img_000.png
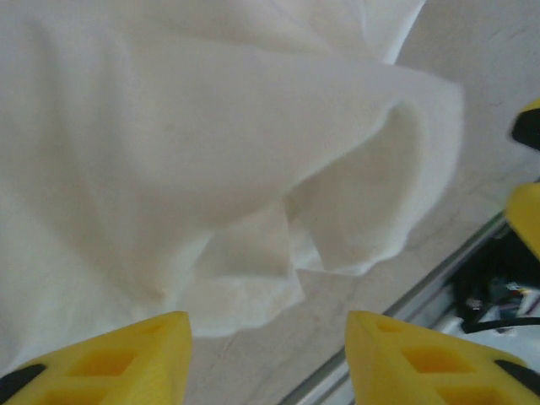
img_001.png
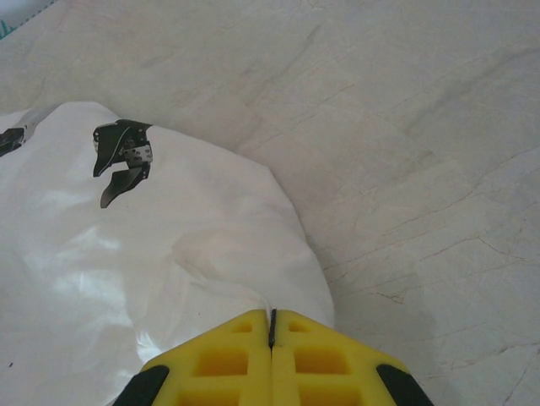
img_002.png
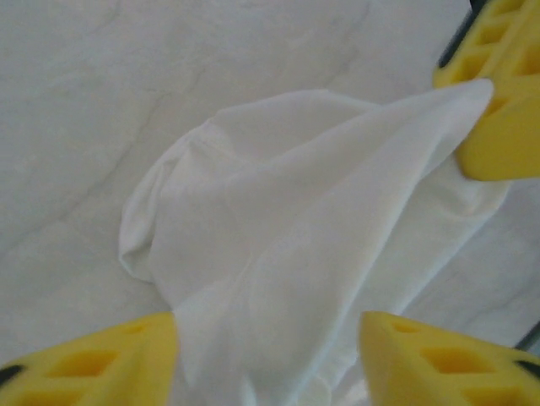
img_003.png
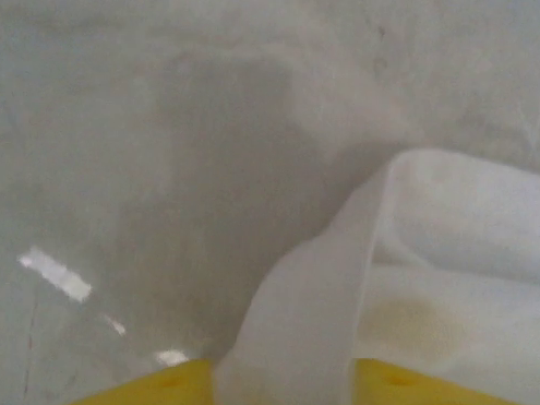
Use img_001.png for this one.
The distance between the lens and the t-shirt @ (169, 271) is 25 centimetres.
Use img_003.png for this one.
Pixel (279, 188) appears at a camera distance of 10 centimetres.
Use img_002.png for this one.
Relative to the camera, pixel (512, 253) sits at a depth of 38 centimetres.
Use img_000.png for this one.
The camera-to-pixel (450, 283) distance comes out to 32 centimetres.
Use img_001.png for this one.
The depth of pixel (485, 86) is 23 centimetres.
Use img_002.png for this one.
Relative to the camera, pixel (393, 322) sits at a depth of 8 centimetres.
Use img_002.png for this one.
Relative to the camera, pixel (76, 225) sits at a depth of 31 centimetres.
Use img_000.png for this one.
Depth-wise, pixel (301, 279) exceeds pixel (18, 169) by 9 centimetres.
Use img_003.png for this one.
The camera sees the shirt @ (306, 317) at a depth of 9 centimetres.
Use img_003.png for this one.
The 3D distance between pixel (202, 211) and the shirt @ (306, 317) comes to 3 centimetres.
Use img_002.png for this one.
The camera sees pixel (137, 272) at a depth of 31 centimetres.
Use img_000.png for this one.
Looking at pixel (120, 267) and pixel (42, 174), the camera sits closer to pixel (42, 174).
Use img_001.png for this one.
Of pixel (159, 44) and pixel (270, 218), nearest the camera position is pixel (270, 218).
